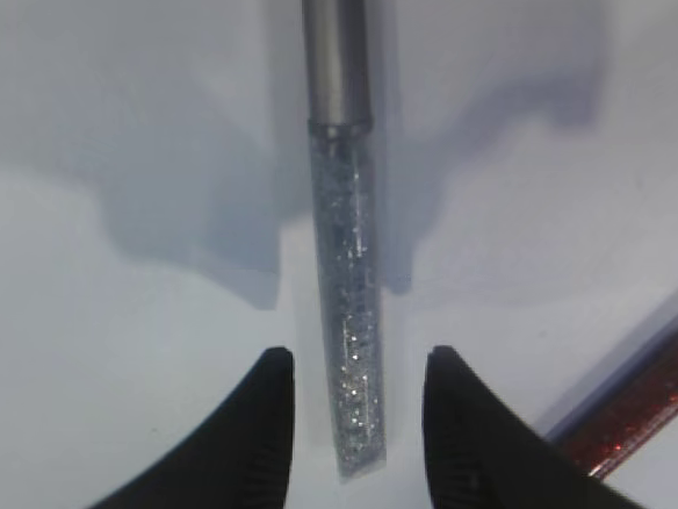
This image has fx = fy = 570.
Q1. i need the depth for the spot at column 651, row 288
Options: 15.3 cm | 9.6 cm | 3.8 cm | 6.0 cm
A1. 15.3 cm

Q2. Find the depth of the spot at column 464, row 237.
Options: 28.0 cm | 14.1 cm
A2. 14.1 cm

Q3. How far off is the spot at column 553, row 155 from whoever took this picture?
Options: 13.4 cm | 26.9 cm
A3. 13.4 cm

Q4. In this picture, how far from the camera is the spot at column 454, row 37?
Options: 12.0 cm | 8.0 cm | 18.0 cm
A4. 12.0 cm

